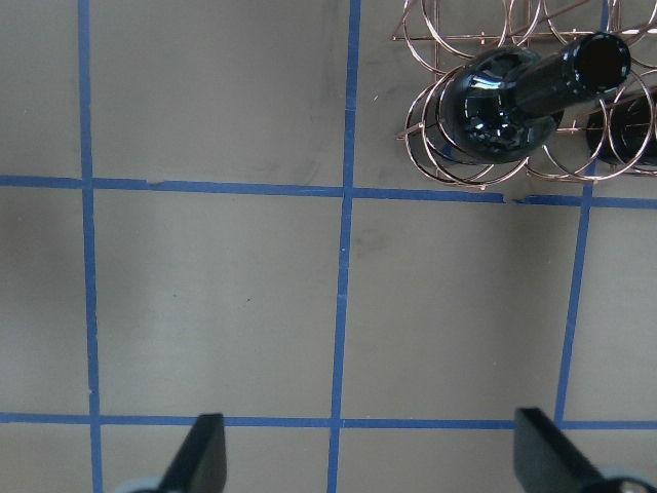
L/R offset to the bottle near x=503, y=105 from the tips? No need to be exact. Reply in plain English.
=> For the fingers to line up with the bottle near x=503, y=105, the hand should shift 9 centimetres to the right.
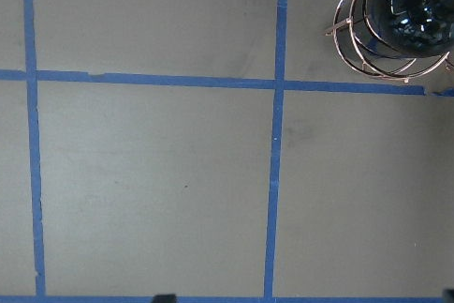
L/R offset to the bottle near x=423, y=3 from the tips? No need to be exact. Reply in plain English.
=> For the fingers to line up with the bottle near x=423, y=3, the hand should shift 8 centimetres to the right.
